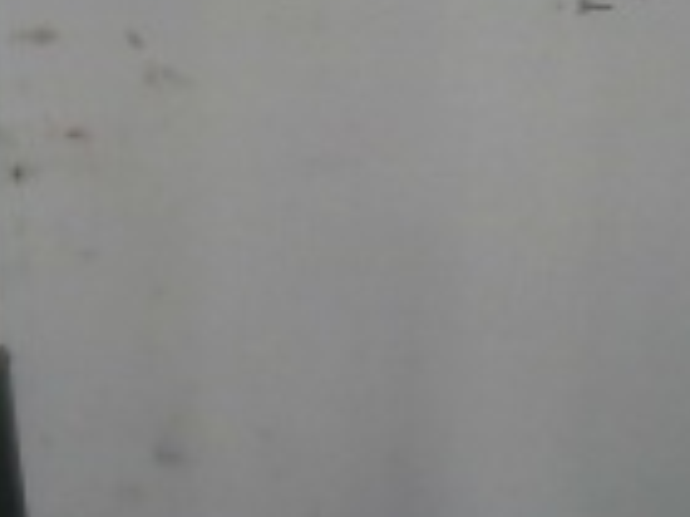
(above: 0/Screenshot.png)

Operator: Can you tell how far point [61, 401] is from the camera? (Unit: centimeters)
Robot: 26.1 cm
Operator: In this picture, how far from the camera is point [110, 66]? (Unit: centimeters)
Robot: 25.1 cm
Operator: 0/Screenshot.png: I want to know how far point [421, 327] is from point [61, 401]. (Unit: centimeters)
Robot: 9.0 cm
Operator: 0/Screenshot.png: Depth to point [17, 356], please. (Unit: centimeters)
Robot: 26.1 cm
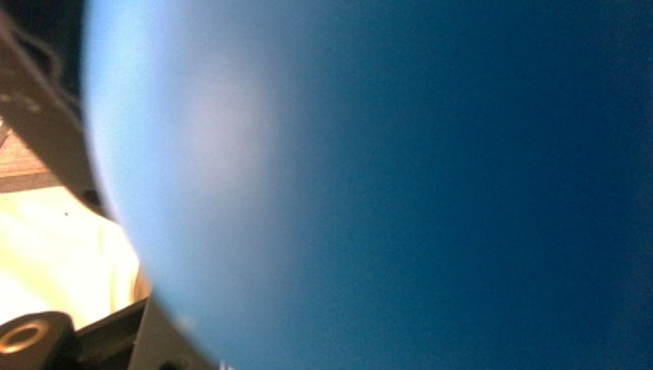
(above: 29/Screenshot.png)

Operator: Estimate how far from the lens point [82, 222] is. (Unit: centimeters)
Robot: 42.9 cm
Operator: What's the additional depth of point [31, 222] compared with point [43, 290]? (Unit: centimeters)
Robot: 7.3 cm
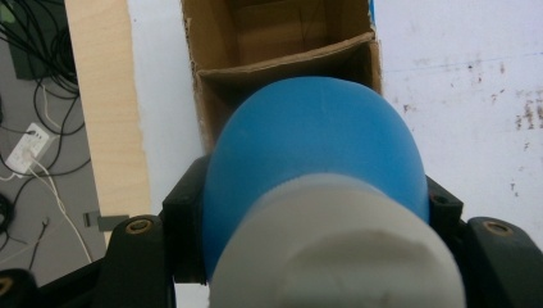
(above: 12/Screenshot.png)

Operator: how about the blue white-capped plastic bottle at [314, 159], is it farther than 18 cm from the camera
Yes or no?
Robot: No
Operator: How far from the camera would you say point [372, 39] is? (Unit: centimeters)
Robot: 14.2 cm
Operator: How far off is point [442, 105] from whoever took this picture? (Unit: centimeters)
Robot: 29.8 cm
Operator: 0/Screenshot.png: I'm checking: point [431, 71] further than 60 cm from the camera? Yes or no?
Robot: No
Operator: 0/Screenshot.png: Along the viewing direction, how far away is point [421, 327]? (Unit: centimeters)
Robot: 25.3 cm
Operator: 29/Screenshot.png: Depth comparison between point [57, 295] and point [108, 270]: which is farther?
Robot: Point [108, 270]
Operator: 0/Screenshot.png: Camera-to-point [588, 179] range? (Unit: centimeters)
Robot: 24.7 cm
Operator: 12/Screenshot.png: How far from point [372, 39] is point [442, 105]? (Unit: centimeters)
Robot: 20.5 cm
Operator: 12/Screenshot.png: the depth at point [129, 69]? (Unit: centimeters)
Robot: 34.0 cm
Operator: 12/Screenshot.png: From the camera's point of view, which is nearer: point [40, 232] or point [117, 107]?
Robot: Point [117, 107]
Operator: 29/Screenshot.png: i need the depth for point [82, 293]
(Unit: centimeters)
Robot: 33.3 cm
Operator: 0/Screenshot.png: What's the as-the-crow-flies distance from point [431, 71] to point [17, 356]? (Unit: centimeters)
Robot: 12.1 cm
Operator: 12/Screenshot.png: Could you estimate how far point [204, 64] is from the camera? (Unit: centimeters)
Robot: 16.8 cm
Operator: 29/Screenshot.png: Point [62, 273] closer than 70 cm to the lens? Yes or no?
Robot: Yes
